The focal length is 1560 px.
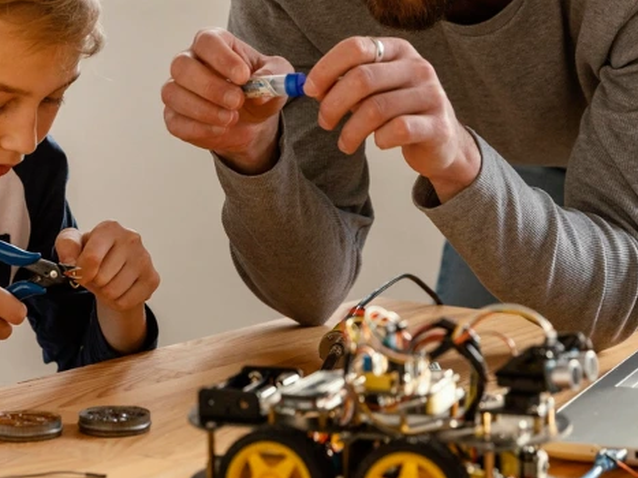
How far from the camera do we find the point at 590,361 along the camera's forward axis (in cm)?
94

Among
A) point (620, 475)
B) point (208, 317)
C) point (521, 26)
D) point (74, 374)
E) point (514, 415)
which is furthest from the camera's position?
point (208, 317)

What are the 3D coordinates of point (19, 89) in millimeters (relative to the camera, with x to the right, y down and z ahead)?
(-271, -136, 1399)

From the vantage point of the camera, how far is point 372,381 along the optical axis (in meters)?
0.90

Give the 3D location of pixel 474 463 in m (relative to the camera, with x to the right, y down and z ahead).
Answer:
(0.09, 0.13, 0.92)

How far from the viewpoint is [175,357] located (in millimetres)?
1427

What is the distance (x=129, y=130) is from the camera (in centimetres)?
297

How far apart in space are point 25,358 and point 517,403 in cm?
223

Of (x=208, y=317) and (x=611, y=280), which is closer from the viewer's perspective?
(x=611, y=280)

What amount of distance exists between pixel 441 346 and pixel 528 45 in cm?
76

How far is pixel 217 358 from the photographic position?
55.7 inches

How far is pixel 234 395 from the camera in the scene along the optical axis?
92cm

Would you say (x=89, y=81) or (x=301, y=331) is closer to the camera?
(x=301, y=331)

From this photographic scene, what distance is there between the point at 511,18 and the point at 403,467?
0.79 m

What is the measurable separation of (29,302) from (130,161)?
4.79ft

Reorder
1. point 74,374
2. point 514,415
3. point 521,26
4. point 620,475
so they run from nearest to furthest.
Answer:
point 514,415
point 620,475
point 74,374
point 521,26

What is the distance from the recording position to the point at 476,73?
1.66 meters

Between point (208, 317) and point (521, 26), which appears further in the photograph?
point (208, 317)

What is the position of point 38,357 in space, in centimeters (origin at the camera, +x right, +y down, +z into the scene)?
(-55, 23, 302)

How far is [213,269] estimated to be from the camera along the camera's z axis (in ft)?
9.53

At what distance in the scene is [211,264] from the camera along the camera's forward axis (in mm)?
2909

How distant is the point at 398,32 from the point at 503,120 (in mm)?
174

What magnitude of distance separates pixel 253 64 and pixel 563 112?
1.51ft
